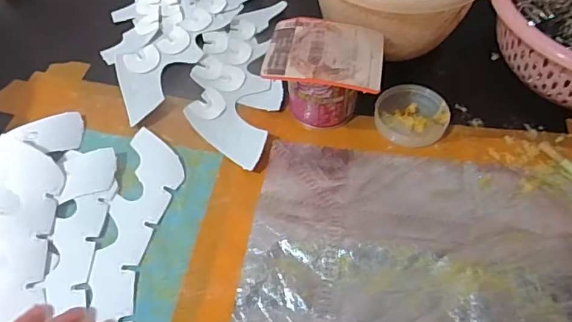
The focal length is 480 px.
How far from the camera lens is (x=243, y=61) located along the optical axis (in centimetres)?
48.4

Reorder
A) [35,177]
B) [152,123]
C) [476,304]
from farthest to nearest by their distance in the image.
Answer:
[152,123] → [35,177] → [476,304]

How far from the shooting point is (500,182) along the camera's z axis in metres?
0.403

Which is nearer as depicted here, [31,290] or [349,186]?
[31,290]

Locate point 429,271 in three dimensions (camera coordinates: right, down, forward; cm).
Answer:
(10.7, 8.3, 36.4)

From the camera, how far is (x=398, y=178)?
412mm

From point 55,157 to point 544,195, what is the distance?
41.1cm

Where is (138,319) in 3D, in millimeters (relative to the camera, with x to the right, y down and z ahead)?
(-105, 113, 344)

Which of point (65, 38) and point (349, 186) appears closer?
point (349, 186)

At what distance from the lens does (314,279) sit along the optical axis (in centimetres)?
36.1

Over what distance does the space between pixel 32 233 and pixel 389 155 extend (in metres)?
0.300

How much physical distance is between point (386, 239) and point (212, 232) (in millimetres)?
138

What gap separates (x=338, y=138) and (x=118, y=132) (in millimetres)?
204

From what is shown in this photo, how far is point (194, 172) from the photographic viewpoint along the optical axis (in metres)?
0.414

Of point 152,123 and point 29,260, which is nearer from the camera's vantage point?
point 29,260

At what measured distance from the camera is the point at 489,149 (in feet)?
1.391

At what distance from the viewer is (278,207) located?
394mm

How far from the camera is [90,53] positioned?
49.5 centimetres

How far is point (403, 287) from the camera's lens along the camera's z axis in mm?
360

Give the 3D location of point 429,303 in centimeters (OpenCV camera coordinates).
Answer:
(10.4, 10.3, 35.4)

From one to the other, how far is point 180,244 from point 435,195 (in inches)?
8.34

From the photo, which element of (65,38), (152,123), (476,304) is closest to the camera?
(476,304)

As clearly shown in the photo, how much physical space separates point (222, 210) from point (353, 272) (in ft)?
0.379
